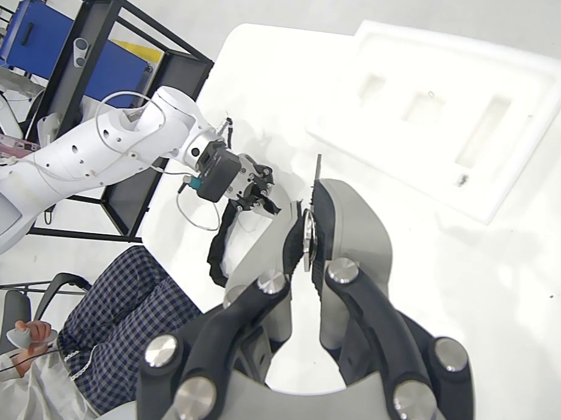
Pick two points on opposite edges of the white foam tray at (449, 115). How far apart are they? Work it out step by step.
Actual size: about 21.1 cm
Edge pixels: (401, 180), (473, 39)
Size in pixels = sqrt((473 - 401)^2 + (180 - 39)^2) = 158 px
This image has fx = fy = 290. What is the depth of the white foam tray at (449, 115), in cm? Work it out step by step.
Depth = focal length * actual size / size in pixels = 290 * 21.1 / 158 = 38.7 cm
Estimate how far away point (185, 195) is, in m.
0.673
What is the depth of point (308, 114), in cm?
53.7
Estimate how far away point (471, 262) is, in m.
0.364
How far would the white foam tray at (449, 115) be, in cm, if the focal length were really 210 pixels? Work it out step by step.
Depth = focal length * actual size / size in pixels = 210 * 21.1 / 158 = 28.0 cm
